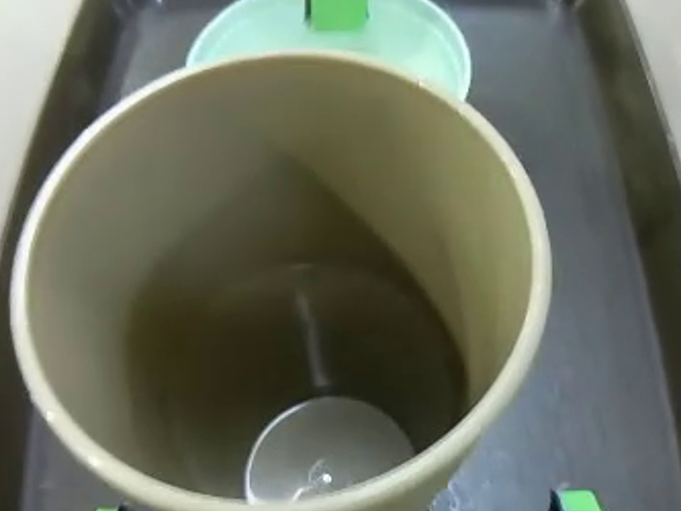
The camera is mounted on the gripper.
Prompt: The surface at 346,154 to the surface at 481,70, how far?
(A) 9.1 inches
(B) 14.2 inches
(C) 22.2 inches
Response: A

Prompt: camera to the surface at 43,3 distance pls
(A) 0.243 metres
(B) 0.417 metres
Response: B

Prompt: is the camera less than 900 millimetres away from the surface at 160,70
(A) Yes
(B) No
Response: A

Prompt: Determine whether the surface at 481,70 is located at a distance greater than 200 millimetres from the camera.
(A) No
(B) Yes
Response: B

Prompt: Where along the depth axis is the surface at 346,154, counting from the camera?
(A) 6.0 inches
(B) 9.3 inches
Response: A

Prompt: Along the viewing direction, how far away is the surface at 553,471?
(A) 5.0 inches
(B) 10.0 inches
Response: B

